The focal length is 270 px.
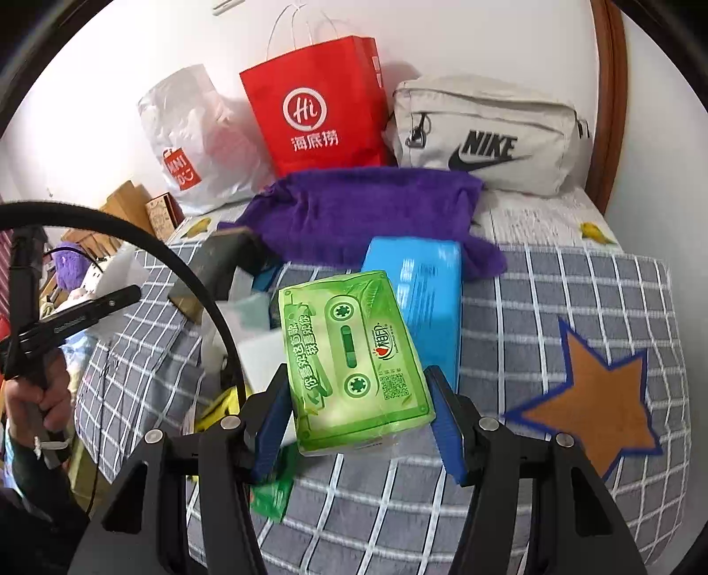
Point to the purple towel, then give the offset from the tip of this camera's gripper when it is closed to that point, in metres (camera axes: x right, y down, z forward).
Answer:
[363,212], offset (0.004, -0.166, 0.260)

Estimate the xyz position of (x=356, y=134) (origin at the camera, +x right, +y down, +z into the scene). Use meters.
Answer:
(-0.006, -0.282, 0.402)

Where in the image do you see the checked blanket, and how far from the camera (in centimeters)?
(553, 310), 23.1 centimeters

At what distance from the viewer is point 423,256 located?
23.0 cm

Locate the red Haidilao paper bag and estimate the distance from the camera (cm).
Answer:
(319,106), 37.1 cm

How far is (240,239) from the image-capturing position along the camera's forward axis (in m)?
0.311

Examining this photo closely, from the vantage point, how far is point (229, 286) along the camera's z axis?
0.291 m

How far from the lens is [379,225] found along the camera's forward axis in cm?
36.2

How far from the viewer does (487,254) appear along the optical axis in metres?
0.272

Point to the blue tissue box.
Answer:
(421, 301)

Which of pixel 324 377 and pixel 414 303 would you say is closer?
pixel 324 377

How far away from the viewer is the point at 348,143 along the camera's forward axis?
41.9 cm

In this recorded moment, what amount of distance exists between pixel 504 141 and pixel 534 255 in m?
0.202

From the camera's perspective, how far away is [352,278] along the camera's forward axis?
12.4cm

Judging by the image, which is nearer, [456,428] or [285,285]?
[456,428]

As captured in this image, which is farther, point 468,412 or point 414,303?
point 414,303

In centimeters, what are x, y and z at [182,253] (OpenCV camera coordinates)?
(-32.2, -8.6, 41.4)

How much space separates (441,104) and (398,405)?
0.438 meters

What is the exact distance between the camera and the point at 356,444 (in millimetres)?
92

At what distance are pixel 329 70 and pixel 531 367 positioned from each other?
0.482 metres

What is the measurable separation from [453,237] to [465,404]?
22.4 centimetres
